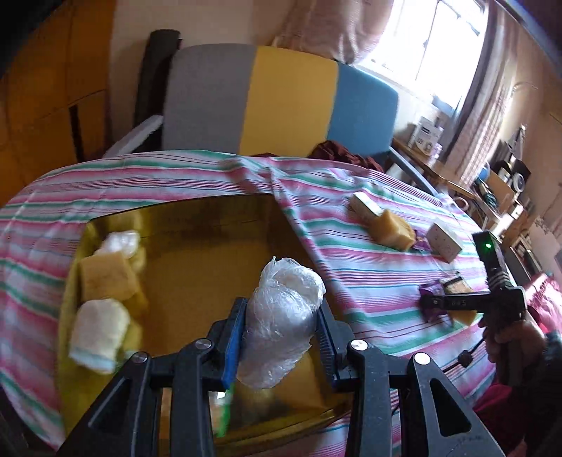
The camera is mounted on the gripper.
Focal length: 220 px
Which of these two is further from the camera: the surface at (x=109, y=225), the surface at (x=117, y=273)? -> surface at (x=109, y=225)
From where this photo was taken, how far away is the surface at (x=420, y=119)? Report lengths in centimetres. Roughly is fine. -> 94
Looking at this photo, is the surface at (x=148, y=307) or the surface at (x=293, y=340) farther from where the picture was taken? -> surface at (x=148, y=307)
